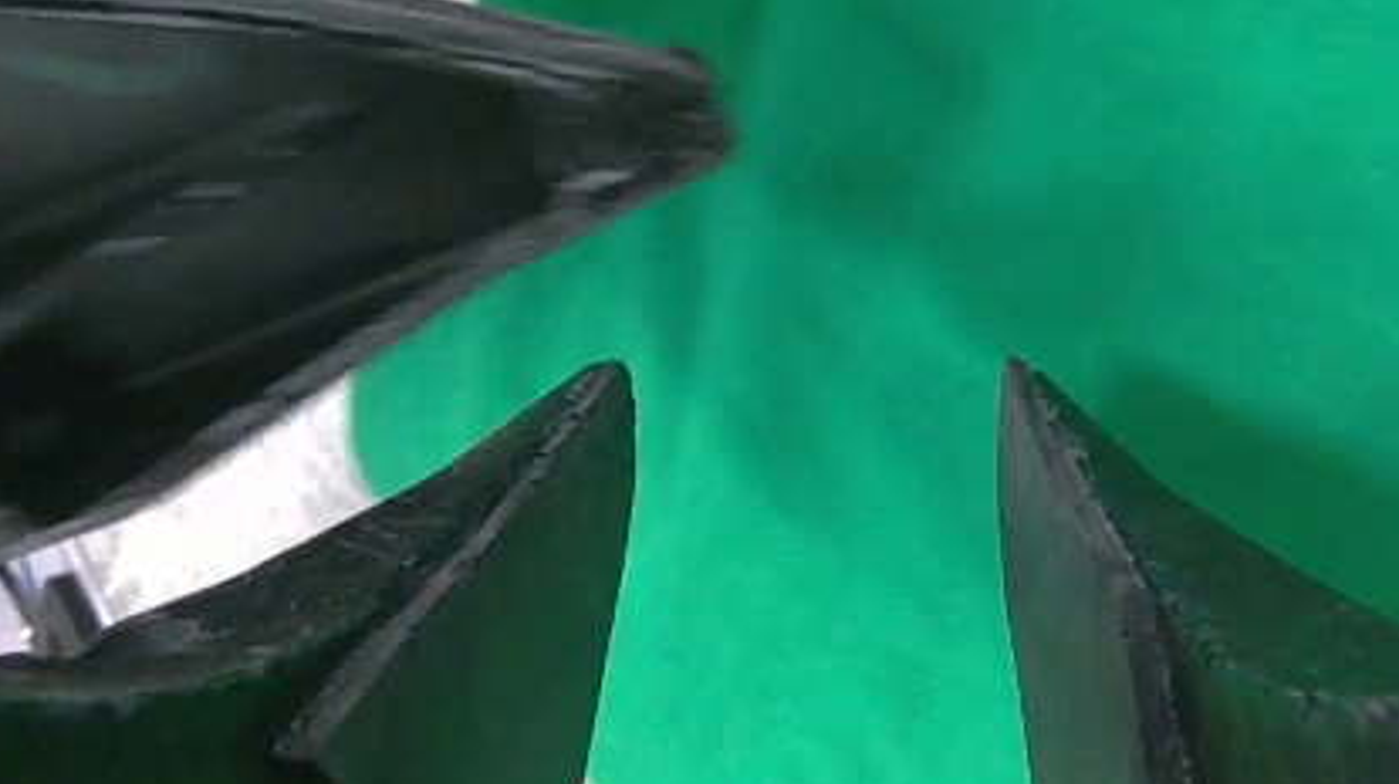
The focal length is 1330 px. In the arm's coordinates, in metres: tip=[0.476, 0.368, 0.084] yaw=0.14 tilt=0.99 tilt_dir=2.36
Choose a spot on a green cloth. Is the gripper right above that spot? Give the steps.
Green cloth: at (1309, 59)
Spot straight below the gripper: (960, 354)
Gap right in the picture ≈ 0.044 m
Gap up in the picture ≈ 0.038 m
Picture right, in the arm's axes = (cos(yaw), sin(yaw)) = (cos(0.14), sin(0.14)) = (0.990, 0.140)
Picture up, in the arm's axes = (-sin(yaw), cos(yaw)) = (-0.140, 0.990)
Move = gap right * picture right + gap up * picture up = 0.044 * (0.990, 0.140) + 0.038 * (-0.140, 0.990) = (0.038, 0.044) m
Target = tip + move = (0.476, 0.368) + (0.038, 0.044) = (0.514, 0.412) m
Distance to move = sqrt(0.038^2 + 0.044^2) = 0.058 m
Lined up (within 0.02 m)? 0.058 >= 0.02, so no
